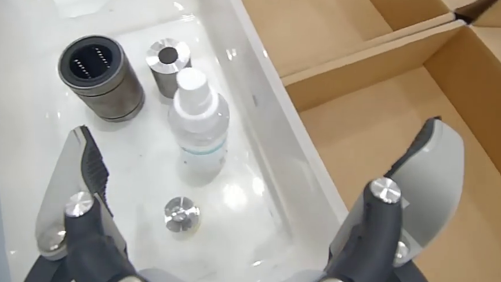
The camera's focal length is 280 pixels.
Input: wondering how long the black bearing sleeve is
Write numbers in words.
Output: eighty millimetres
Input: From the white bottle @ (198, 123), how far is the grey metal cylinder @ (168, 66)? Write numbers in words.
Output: eighty-nine millimetres
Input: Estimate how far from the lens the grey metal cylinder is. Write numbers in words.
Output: two hundred forty millimetres
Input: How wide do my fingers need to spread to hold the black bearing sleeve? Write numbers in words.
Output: forty-nine millimetres
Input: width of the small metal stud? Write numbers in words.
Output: twenty-four millimetres
